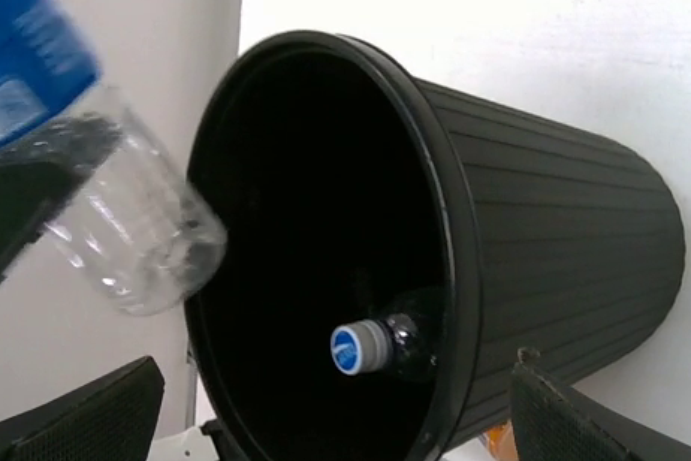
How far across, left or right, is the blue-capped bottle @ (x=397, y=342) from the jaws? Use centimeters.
Right 2.8 cm.

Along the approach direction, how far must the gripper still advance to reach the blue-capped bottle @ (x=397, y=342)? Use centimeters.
12.2 cm.

